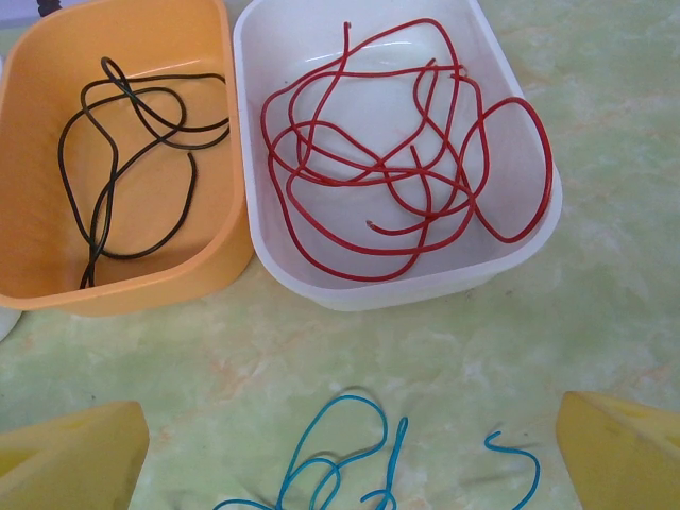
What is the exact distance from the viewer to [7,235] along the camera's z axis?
0.255 m

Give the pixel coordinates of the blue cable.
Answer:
(356, 400)

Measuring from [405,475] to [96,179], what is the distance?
0.304 m

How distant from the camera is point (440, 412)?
234 millimetres

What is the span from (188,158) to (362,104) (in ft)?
0.466

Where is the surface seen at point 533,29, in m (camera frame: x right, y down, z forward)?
(0.159, -0.189, 0.341)

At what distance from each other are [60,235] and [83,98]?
0.119 meters

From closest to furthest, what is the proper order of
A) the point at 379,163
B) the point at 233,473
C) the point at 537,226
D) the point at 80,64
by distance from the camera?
the point at 537,226 < the point at 233,473 < the point at 379,163 < the point at 80,64

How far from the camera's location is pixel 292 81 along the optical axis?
1.093ft

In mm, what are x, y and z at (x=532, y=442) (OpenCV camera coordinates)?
(103, 102, 223)

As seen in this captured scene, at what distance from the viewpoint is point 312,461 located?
0.749ft

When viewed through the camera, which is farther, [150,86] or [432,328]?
[150,86]

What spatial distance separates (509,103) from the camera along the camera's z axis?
239 mm

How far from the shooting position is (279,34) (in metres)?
0.312

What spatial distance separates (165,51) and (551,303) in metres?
0.356

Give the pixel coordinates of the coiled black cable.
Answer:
(187,197)

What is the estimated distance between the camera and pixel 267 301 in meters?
0.272

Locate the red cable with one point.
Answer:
(404,170)

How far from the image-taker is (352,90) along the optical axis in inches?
12.96

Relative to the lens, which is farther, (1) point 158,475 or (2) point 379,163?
(2) point 379,163
